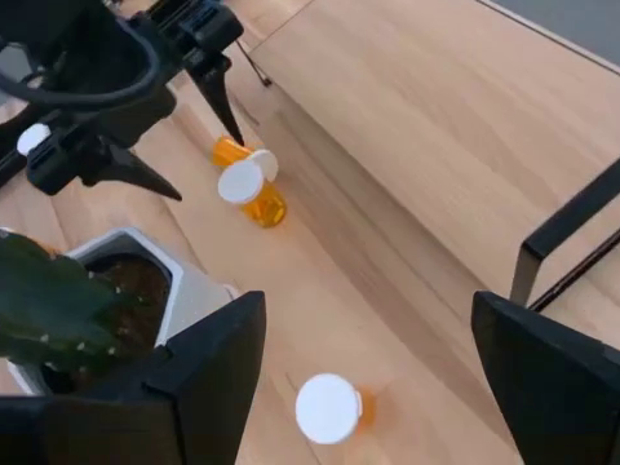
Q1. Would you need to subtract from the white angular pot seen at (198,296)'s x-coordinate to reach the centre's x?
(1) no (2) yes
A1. 1

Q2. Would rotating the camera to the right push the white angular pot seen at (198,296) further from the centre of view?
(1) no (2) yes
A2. 2

